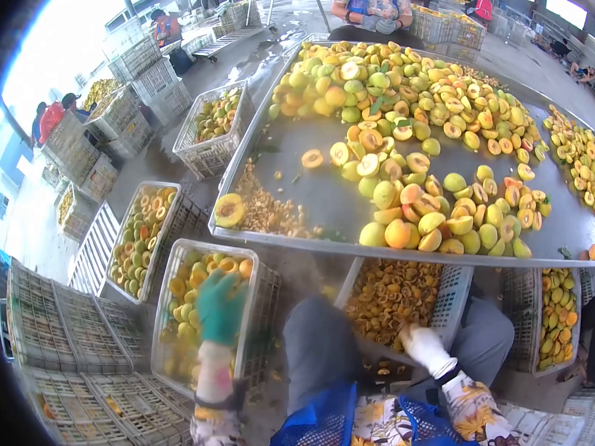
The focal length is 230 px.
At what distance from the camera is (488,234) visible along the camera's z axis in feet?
1.283

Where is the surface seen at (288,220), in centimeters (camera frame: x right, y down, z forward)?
(-2.1, -0.6, 54.6)

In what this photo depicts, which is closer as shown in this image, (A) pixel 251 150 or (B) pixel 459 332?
(B) pixel 459 332

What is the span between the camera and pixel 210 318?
33.7 cm

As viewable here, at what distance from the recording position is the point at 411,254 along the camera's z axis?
0.421 m

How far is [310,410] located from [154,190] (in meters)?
1.104

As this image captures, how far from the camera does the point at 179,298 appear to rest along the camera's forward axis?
2.405 ft

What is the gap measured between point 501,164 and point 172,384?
1.376 meters

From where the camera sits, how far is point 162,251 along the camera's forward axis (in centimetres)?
81.9

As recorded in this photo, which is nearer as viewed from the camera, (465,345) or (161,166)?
(465,345)

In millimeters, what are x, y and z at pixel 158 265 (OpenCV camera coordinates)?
(-580, 170, 808)

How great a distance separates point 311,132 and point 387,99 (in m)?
0.280

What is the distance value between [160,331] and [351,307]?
0.699 m

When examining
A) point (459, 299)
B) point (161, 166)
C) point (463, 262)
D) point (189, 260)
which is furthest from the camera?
point (161, 166)

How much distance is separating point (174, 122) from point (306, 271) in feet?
5.768

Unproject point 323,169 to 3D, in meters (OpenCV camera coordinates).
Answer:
(0.070, -0.146, 0.610)

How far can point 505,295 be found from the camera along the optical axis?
67.1 cm

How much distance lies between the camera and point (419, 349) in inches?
14.69

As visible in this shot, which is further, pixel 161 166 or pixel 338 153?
pixel 161 166

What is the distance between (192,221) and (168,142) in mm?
1086

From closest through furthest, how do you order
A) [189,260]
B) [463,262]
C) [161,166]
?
[463,262] → [189,260] → [161,166]

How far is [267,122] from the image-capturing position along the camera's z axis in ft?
2.418

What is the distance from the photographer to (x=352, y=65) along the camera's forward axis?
594 millimetres
